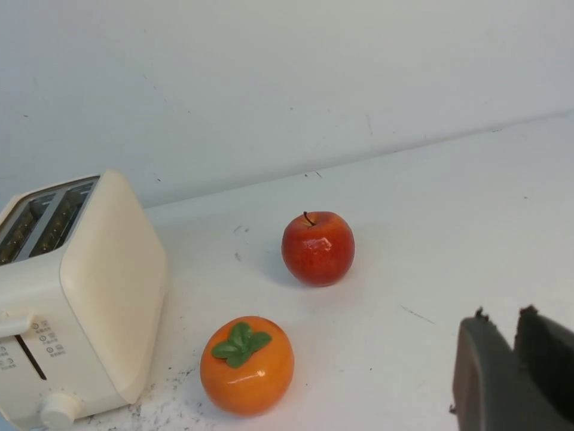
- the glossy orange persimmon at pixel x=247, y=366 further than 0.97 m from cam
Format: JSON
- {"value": false}
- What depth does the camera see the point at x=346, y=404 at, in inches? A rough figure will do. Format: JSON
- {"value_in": 18}
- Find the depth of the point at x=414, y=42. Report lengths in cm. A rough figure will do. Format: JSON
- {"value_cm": 75}
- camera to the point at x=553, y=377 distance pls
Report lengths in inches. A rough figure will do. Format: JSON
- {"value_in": 3}
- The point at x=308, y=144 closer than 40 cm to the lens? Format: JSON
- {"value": false}
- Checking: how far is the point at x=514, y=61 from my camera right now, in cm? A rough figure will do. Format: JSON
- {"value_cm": 76}
